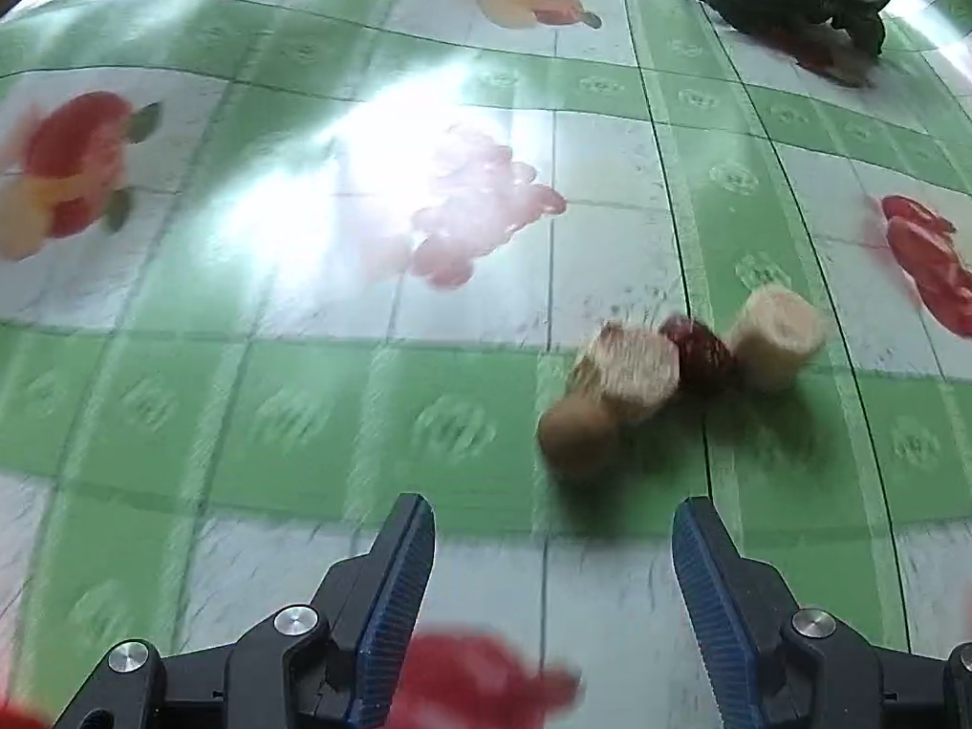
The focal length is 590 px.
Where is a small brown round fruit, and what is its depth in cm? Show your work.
Position in the image: (576, 431)
Edges: (549, 408), (606, 465)
Span in pixels = sqrt((606 - 549)**2 + (465 - 408)**2) = 81 px
Actual span ~ 2.0 cm
Depth = focal length * actual span / span in pixels = 590 * 2.0 / 81 = 14.6 cm
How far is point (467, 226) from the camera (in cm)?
20.6
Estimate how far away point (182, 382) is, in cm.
16.1
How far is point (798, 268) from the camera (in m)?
0.215
